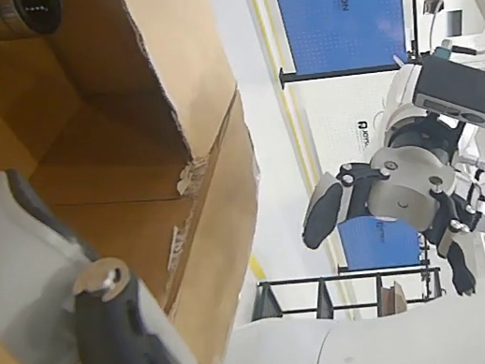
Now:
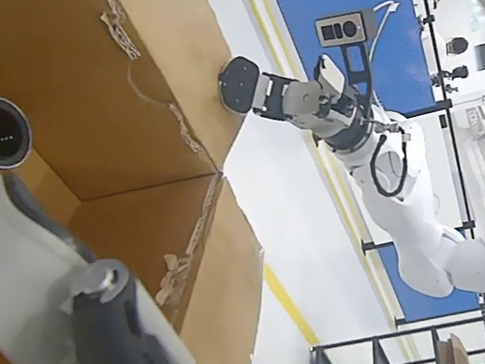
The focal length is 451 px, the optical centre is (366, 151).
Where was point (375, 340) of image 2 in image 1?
[321, 281]
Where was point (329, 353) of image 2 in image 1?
[274, 289]
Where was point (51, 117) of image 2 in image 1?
out of view
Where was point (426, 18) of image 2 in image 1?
out of view
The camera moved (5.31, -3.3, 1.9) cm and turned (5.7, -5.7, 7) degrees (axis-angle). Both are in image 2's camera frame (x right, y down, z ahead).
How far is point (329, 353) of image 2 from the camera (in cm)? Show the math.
In image 1: (274, 289)
Lens distortion: small
Without the rotation = (274, 289) rotated by (-5.7, 5.7, -7) degrees = (338, 345)
Shift in x = 338 - 329 = 9 px, too small to triangulate
Depth by eye ≈ 273.8 cm
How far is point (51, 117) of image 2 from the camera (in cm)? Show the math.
In image 1: out of view, so can't triangulate
Depth by eye ≈ 36.1 cm
